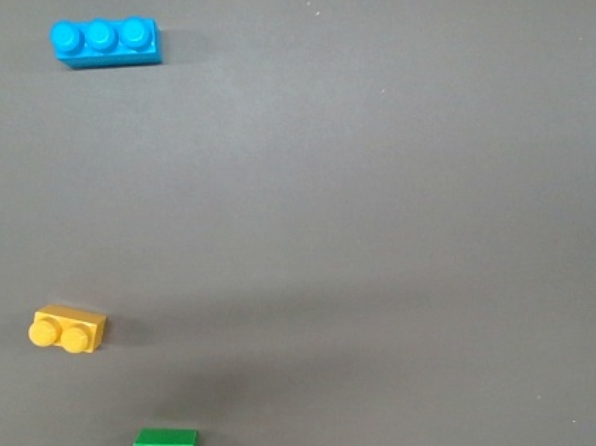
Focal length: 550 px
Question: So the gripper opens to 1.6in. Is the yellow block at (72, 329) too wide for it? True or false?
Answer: True

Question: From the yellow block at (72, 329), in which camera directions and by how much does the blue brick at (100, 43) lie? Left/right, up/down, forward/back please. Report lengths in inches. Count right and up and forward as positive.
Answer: [1.5, 10.6, -1.4]

